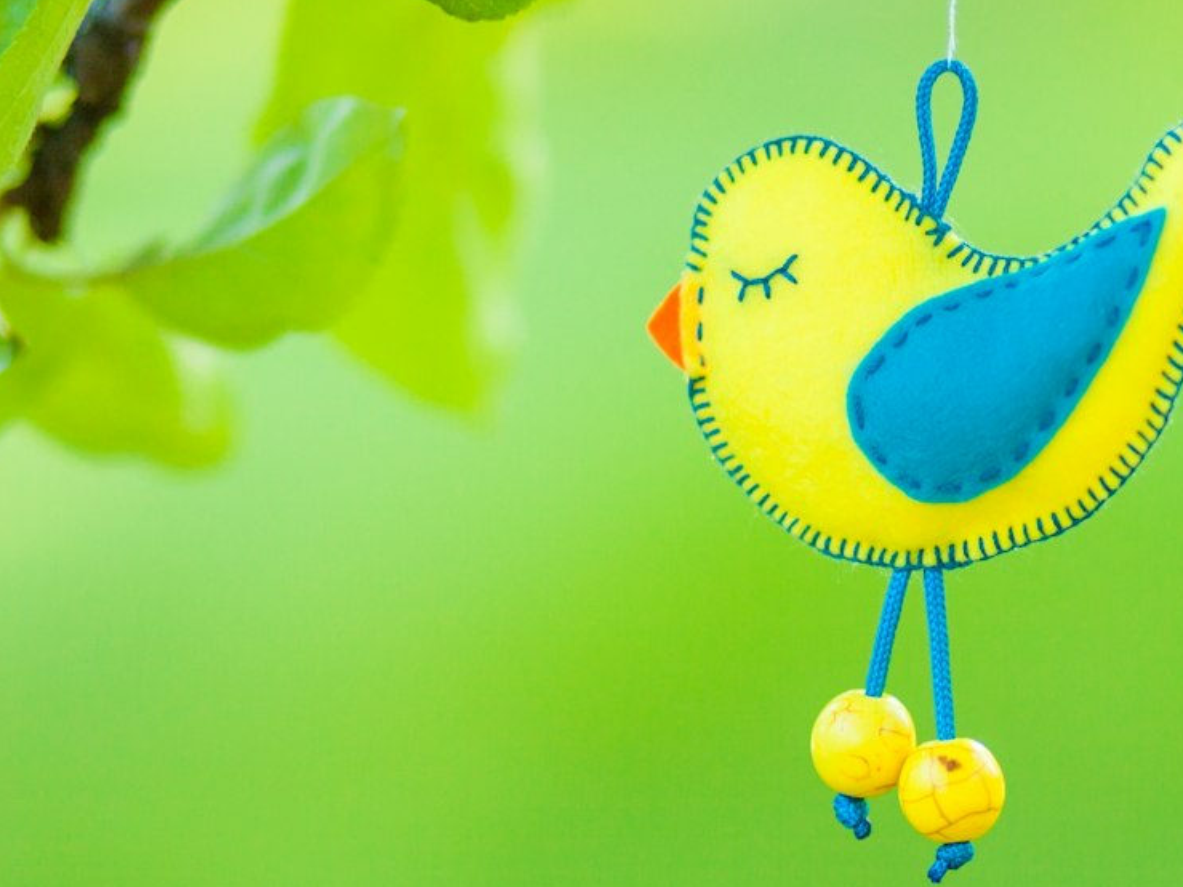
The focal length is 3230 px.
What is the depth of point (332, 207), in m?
0.51
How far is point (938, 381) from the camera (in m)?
0.49
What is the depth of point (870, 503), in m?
0.50
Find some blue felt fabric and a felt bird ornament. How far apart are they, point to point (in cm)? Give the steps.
Blue felt fabric: at (994, 364), depth ≈ 48.8 cm
Felt bird ornament: at (934, 396), depth ≈ 49.0 cm
Difference across the image ≈ 1.0 cm
Depth difference = 49.0 - 48.8 = 0.2 cm
Total distance = sqrt(difference across the image^2 + depth difference^2) = sqrt(1.0^2 + 0.2^2) = 1.0 cm
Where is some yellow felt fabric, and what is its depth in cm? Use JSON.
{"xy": [866, 290], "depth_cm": 50.4}
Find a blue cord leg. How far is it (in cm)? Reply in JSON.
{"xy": [940, 706], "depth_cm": 51.9}
